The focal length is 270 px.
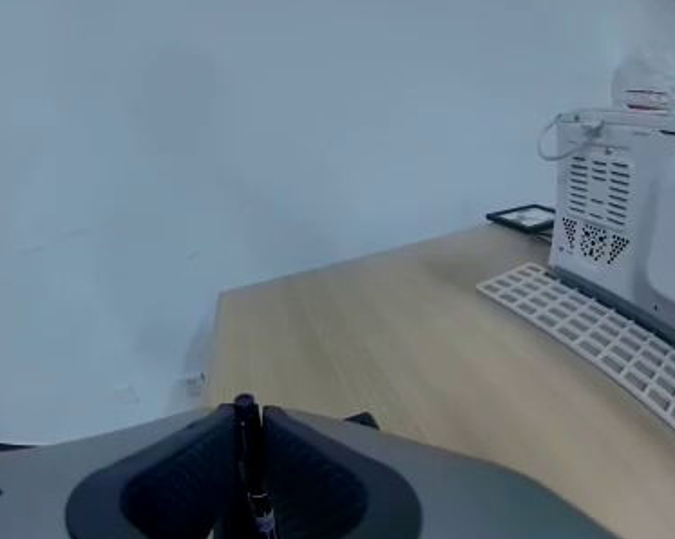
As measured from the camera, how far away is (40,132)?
386mm

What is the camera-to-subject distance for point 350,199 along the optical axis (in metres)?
0.758

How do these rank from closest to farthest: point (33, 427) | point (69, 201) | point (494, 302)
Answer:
point (494, 302) → point (69, 201) → point (33, 427)

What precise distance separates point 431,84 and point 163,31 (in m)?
0.720

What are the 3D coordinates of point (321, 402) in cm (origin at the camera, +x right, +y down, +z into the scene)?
(-1.2, 14.6, 28.7)

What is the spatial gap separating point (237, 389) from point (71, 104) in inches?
30.82

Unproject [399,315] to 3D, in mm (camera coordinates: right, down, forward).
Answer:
(92, 67, 417)

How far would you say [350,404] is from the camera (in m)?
0.284

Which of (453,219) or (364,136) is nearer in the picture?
(364,136)

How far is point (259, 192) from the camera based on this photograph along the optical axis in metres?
0.668

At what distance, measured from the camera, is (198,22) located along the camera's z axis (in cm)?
45.7

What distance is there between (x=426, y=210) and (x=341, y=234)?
0.280 metres

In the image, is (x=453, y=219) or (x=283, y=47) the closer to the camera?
(x=283, y=47)

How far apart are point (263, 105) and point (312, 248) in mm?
399

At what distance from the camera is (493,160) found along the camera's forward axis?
87.8cm

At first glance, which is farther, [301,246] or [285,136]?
[301,246]

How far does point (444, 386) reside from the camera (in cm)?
29.6

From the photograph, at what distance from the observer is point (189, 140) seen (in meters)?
0.558

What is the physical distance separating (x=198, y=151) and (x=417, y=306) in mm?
590

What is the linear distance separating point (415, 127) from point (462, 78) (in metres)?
0.238

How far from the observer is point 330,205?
0.744m

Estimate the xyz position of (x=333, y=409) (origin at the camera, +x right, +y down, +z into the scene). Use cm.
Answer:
(0.2, 14.8, 27.9)

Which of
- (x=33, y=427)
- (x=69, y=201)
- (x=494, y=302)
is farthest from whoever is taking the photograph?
(x=33, y=427)
